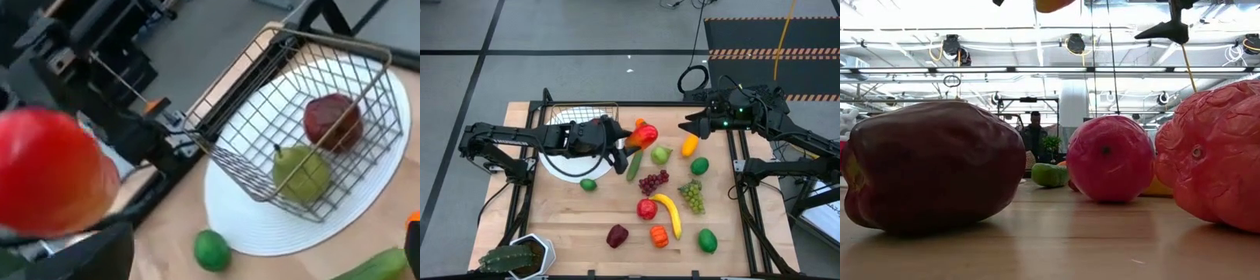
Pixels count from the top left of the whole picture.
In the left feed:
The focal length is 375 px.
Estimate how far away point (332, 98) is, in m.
0.508
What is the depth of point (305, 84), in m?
0.667
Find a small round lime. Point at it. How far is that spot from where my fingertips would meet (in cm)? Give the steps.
Where the fingertips would meet: at (268, 236), depth ≈ 10.9 cm
Small round lime: at (212, 250), depth ≈ 53.8 cm
Forward = object depth - fingertip depth = 53.8 - 10.9 = 42.9 cm
Right of the fingertips ≈ -4.0 cm
Down from the fingertips ≈ 9.4 cm
Straight-line distance = √(forward² + right² + down²) = √(42.9² + (-4.0)² + 9.4²) = 44.1 cm
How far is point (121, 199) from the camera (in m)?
0.854
